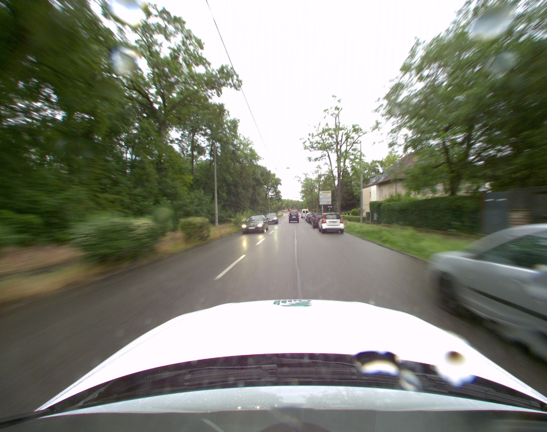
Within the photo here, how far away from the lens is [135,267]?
7.94m

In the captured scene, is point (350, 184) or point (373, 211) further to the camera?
point (350, 184)

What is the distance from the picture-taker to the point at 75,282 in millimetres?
5907

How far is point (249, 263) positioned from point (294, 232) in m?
11.1

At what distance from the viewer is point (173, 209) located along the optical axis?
23.6m

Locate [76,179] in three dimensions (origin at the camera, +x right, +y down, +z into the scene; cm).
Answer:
(-1044, -192, 1314)

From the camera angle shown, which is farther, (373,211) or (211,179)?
(211,179)

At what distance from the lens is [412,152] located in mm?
16216

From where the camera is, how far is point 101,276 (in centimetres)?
651

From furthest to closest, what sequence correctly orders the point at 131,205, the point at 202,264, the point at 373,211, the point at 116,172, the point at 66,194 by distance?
the point at 373,211
the point at 131,205
the point at 116,172
the point at 66,194
the point at 202,264

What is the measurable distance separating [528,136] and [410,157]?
8882 mm

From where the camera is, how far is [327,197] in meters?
38.5

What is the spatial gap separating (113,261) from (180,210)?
17.3 meters

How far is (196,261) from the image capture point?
26.0 ft

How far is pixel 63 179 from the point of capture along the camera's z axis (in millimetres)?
13337

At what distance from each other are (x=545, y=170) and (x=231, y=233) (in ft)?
58.7

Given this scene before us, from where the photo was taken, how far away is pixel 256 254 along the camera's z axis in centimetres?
864

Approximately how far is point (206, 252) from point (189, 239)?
3105mm

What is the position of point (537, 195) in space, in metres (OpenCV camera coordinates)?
(9.15, -0.69, 7.42)

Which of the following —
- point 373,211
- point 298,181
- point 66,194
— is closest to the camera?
point 66,194

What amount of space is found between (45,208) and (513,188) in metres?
20.2

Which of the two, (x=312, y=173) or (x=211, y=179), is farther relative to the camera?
(x=312, y=173)

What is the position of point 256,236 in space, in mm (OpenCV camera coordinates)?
(-1065, 1346, 15913)
